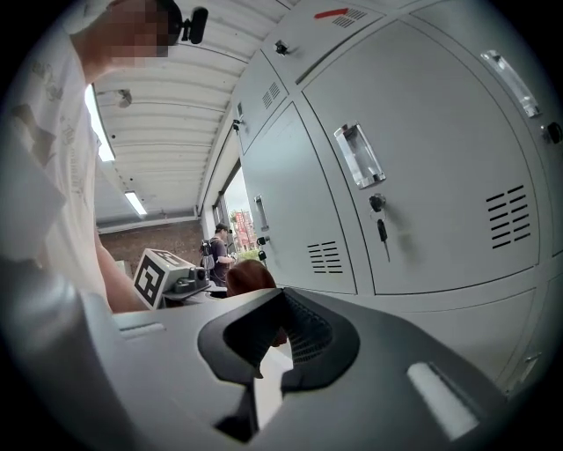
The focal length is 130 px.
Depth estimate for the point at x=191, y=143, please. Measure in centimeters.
180.0 cm.
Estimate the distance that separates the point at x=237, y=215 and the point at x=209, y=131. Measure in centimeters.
162.5 cm.
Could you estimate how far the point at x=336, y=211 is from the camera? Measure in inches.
8.2 in.
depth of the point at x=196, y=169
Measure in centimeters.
251.6 cm.
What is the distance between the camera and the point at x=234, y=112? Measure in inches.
18.9 in.
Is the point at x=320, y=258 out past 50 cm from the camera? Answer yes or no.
No.
